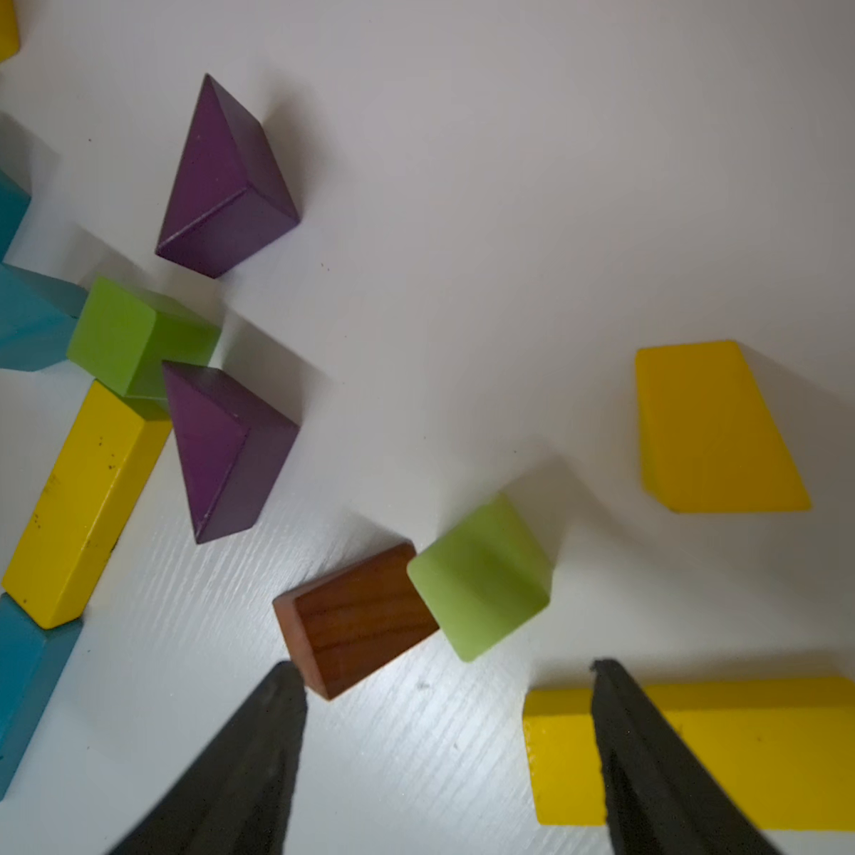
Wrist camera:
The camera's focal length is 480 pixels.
how wide the green cube at (483, 574) is, in inches?
1.4 in

Which is nearer to the camera, would you say: the yellow block at (117, 434) or the green cube at (483, 574)?
The green cube

